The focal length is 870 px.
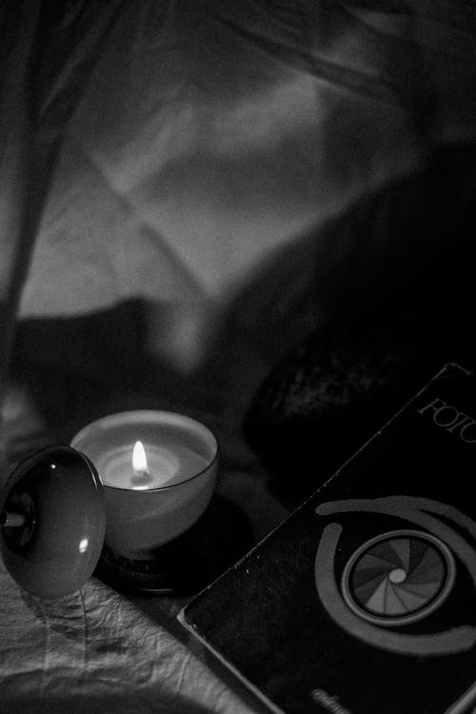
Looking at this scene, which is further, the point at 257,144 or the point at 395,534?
the point at 257,144

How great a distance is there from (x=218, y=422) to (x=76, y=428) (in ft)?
0.40

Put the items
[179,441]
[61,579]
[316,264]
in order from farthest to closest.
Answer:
[316,264] → [179,441] → [61,579]

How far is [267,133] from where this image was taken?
72 cm

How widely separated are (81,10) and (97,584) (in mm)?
415

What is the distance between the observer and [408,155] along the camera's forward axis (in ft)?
2.43

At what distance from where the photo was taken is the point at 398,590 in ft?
1.78

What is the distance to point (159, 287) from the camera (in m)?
0.74

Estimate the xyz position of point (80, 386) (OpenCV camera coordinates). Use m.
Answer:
(-0.14, 0.03, 0.75)

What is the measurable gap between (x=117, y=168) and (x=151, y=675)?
38 centimetres

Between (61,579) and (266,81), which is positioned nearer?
(61,579)

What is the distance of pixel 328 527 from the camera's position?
590 mm

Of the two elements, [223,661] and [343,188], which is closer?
[223,661]

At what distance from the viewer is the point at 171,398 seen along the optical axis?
768 mm

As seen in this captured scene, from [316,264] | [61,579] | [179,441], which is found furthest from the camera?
[316,264]

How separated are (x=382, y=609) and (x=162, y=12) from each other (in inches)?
18.1

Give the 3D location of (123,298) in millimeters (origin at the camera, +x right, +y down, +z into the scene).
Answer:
(-98, -50, 737)

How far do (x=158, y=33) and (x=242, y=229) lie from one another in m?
0.17

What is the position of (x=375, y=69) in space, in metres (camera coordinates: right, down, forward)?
(0.11, -0.23, 0.71)

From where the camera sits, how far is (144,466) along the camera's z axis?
2.02 feet

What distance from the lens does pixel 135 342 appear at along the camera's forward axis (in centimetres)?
76

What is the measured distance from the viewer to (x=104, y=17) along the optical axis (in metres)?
0.65

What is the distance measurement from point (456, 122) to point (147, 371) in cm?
34
